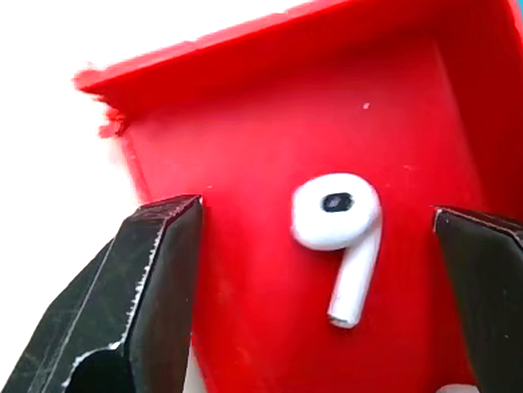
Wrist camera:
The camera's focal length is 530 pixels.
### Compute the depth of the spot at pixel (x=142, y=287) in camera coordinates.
6.6 centimetres

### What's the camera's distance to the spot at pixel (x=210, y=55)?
8.5 centimetres

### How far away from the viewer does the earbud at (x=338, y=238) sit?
9.8 centimetres

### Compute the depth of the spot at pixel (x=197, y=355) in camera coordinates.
10.5 centimetres

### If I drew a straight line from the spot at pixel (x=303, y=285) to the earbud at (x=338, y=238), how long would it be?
1.4 centimetres

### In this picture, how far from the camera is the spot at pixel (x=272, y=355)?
10.5 centimetres

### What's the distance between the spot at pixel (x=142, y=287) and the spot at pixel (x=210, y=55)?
3.9 centimetres

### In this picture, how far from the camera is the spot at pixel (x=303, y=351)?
10.5 centimetres

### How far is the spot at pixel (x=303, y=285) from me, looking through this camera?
10.5 centimetres

